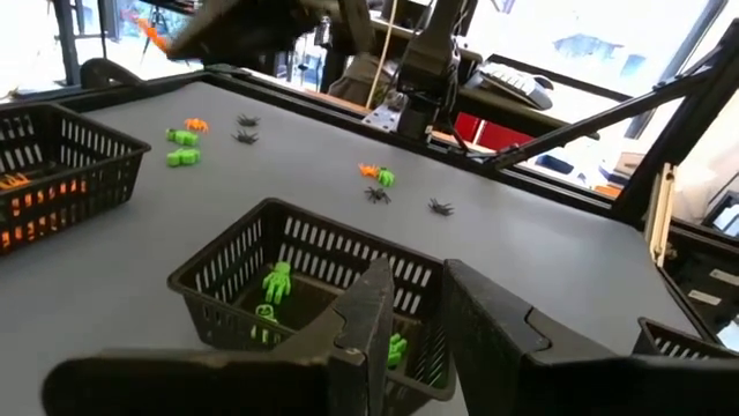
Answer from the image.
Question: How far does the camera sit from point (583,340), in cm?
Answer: 6.1 cm from the camera.

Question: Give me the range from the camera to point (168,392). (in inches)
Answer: Depth: 1.4 in.

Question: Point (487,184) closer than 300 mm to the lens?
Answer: No.

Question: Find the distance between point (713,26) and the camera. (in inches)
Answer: Close to 101.1 in.

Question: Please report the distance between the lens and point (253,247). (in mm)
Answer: It's about 272 mm away.

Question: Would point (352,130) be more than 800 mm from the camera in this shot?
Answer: No.

